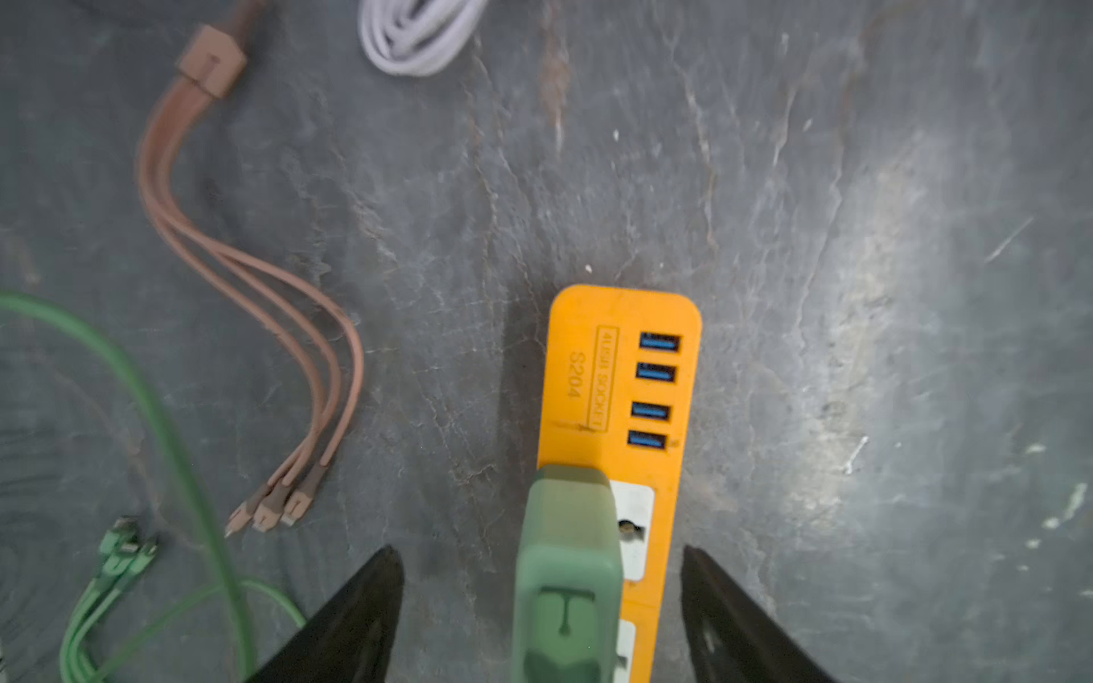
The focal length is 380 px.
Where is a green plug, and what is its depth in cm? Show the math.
Location: (568, 568)
Edges: (515, 573), (623, 578)
Size in pixels = sqrt((623 - 515)^2 + (578 - 573)^2) = 108 px
Real size: about 2.6 cm
Depth = focal length * real size / size in pixels = 380 * 2.6 / 108 = 9.1 cm
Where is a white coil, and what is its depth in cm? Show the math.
Location: (414, 36)
Edges: (360, 38), (468, 38)
Size in pixels = 468 - 360 = 108 px
Real size: about 4.2 cm
Depth = focal length * real size / size in pixels = 380 * 4.2 / 108 = 14.8 cm
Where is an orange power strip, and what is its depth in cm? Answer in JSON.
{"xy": [615, 366], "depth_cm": 12.6}
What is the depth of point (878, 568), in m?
0.152
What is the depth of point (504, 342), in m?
0.162
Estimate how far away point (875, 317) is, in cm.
13.9
